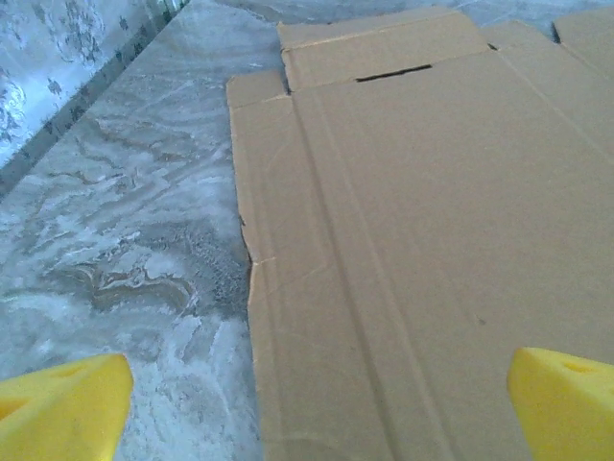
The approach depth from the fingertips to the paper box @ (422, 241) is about 10.4 centimetres.
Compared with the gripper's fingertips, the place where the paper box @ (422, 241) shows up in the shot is higher.
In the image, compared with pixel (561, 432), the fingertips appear higher.
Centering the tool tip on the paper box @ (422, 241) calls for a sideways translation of 5.4 centimetres right.
